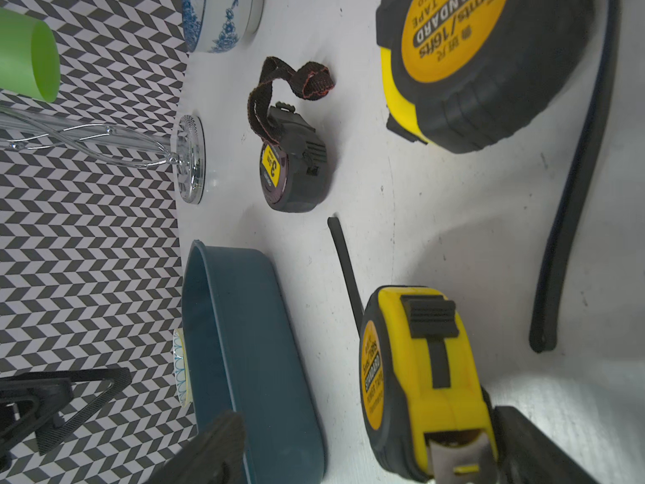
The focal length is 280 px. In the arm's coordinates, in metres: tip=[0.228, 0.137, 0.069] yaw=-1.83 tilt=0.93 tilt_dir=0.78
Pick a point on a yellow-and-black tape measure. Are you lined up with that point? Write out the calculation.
Yellow-and-black tape measure: pixel (426, 387)
Spot straight below the gripper: (452, 370)
Gap right in the picture: about 0.021 m (as if seen from straight overhead; perspective puts the point's pixel left of the landing spot)
Gap up in the picture: about 0.017 m (as if seen from straight overhead; perspective puts the point's pixel below the landing spot)
Picture right, in the arm's axes = (cos(yaw), sin(yaw)) = (cos(-1.83), sin(-1.83)) = (-0.256, -0.967)
Picture up, in the arm's axes = (-sin(yaw), cos(yaw)) = (0.967, -0.256)
Move = gap right * picture right + gap up * picture up = 0.021 * (-0.256, -0.967) + 0.017 * (0.967, -0.256) = (0.011, -0.025) m
Target = tip + move = (0.228, 0.137) + (0.011, -0.025) = (0.239, 0.112) m
Distance to move = sqrt(0.011^2 + (-0.025)^2) = 0.027 m
Lined up (within 0.02 m)? 0.027 >= 0.02, so no
